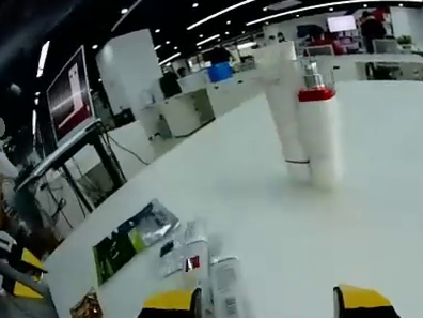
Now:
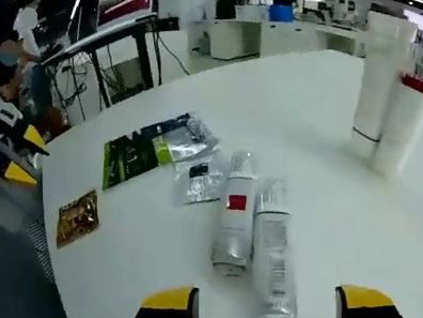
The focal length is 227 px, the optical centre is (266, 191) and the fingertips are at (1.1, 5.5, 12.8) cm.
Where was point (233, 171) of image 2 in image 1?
[188, 239]
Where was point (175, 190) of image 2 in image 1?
[153, 269]
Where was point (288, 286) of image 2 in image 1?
[243, 315]
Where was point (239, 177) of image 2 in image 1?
[193, 242]
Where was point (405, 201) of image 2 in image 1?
[356, 201]
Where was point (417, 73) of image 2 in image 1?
[308, 85]
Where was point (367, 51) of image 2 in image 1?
[266, 88]
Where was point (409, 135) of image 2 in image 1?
[329, 143]
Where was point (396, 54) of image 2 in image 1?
[287, 76]
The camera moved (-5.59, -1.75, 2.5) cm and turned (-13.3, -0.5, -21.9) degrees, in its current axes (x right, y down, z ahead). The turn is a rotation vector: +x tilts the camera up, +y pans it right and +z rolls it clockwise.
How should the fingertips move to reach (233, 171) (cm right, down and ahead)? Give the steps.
Match in image 1: (188, 239)
Lens distortion: too large to triangulate
Depth by eye ≈ 21.2 cm
Right of the camera = (x − centre x) × depth ÷ focal length = (233 − 266) × 21.2 ÷ 227 = -3.1 cm
Down from the camera = (y − centre y) × depth ÷ focal length = (171 − 191) × 21.2 ÷ 227 = -1.9 cm
Offset = (right, down, depth) − fingertips = (-3.1, -1.9, 21.2) − (1.1, 5.5, 12.8) = (-4.2, -7.4, 8.4) cm
Between the fingers? no
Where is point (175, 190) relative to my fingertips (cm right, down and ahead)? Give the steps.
Match in image 1: (153, 269)
Lens distortion: too large to triangulate
Depth by eye ≈ 23.0 cm
Right of the camera ≈ -9.8 cm
Down from the camera ≈ -0.1 cm
Offset = (right, down, depth) − fingertips = (-9.8, -0.1, 23.0) − (1.1, 5.5, 12.8) = (-10.9, -5.6, 10.2) cm
Between the fingers? no
